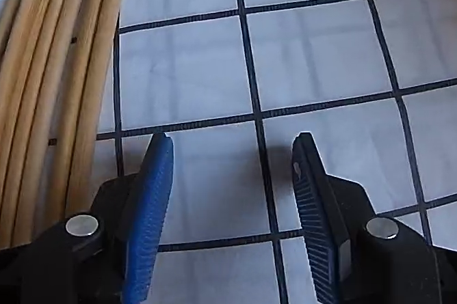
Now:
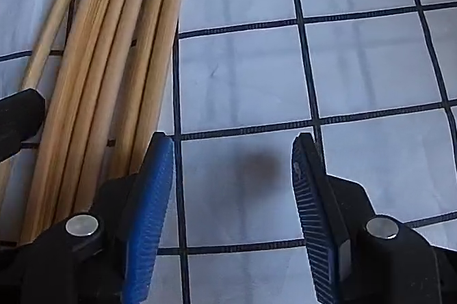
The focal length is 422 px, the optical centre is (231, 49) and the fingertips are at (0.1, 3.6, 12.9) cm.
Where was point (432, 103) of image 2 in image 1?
[382, 92]
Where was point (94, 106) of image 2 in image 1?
[35, 105]
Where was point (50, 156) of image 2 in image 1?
out of view
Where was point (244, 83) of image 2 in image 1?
[185, 77]
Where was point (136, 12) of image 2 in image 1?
[76, 8]
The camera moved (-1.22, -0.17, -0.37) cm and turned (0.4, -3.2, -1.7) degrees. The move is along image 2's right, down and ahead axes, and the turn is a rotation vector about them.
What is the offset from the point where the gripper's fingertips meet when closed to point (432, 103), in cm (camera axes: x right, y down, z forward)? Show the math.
Same point in image 1: (382, 92)
Lens distortion: too large to triangulate
Estimated depth ≈ 12.6 cm
Right of the camera ≈ 6.6 cm
Down from the camera ≈ 1.8 cm
From the fingertips = (right, down, depth) - fingertips = (6.6, 1.8, 12.6) - (0.1, 3.6, 12.9) = (6.5, -1.8, -0.3) cm
Between the fingers? no
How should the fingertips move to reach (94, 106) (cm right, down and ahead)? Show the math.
Same point in image 1: (35, 105)
Lens distortion: too large to triangulate
Estimated depth ≈ 14.0 cm
Right of the camera ≈ -4.7 cm
Down from the camera ≈ 2.0 cm
From the fingertips = (right, down, depth) - fingertips = (-4.7, 2.0, 14.0) - (0.1, 3.6, 12.9) = (-4.8, -1.6, 1.1) cm
Between the fingers? maybe
